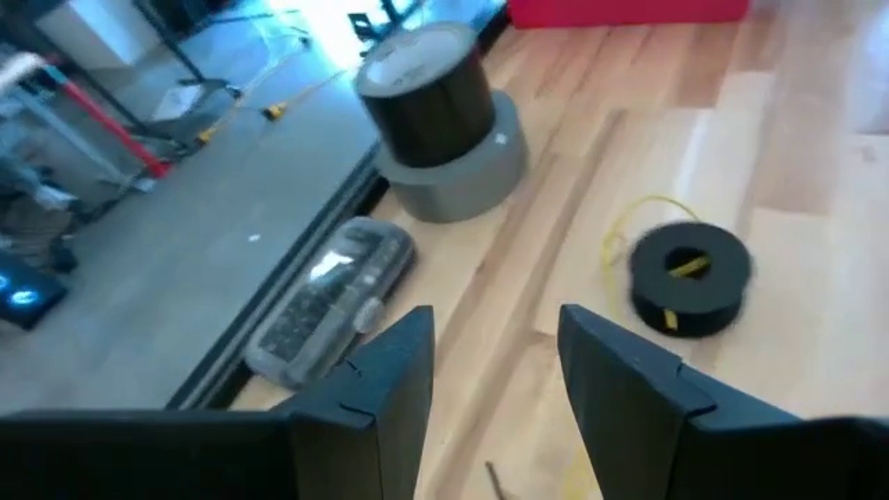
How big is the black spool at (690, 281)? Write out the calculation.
Physical span ≈ 7.2 cm
Endpoints: (690, 222), (690, 336)
Apparent span = 336 - 222 = 114 px
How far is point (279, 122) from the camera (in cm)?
259.2
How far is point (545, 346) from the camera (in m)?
0.306
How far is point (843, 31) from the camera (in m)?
0.402
